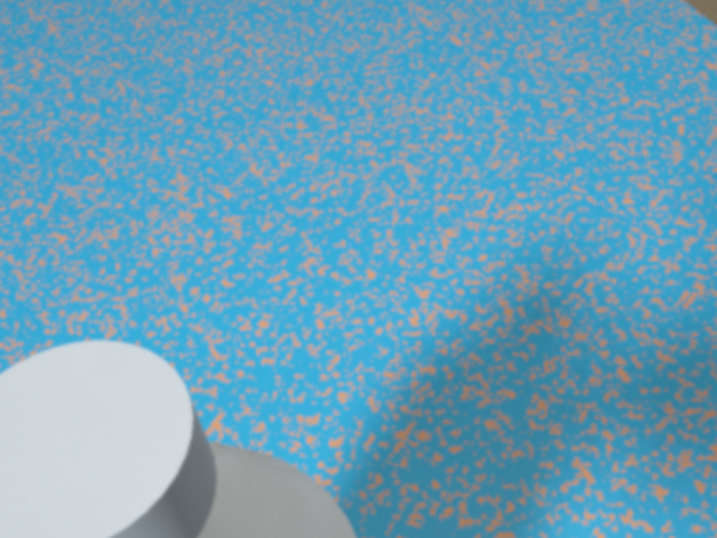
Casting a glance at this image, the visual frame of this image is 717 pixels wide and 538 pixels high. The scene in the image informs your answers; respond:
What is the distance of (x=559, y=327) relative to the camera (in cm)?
31.8

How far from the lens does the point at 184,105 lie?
1.438ft

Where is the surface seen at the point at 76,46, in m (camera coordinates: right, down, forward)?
(-0.154, -0.121, 0.486)

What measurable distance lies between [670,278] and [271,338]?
15.3cm

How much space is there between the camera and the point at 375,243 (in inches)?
14.08

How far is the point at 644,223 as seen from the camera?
0.351 metres

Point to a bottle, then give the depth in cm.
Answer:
[120,522], 9.4 cm

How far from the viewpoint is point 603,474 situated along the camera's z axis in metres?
0.274

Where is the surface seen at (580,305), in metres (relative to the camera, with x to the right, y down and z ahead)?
(0.083, 0.014, 0.324)

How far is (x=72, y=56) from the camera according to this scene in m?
0.480

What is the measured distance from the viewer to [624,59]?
0.430 meters

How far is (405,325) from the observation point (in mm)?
325
